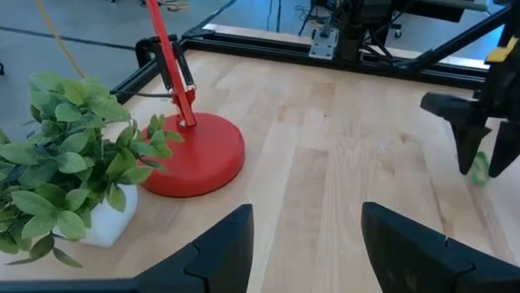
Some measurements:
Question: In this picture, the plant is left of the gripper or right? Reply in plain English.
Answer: Relative to the end effector, the plant falls on the left.

